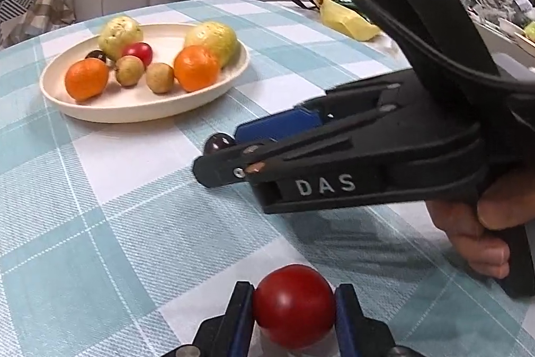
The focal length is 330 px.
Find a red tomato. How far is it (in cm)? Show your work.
Position in the image: (292, 302)
Endpoints: (261, 328), (328, 284)
Size in pixels = √((328 − 261)² + (328 − 284)²) = 80 px
True size ≈ 3.1 cm
Depth = focal length × true size / size in pixels = 330 × 3.1 / 80 = 12.8 cm
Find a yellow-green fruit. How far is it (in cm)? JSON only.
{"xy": [219, 38], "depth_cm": 30.1}
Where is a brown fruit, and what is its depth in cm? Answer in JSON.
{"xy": [127, 67], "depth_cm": 27.0}
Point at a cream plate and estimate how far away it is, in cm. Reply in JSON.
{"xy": [104, 110], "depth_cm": 21.6}
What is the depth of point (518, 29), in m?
1.097
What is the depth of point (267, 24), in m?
0.503
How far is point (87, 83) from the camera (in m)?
0.245
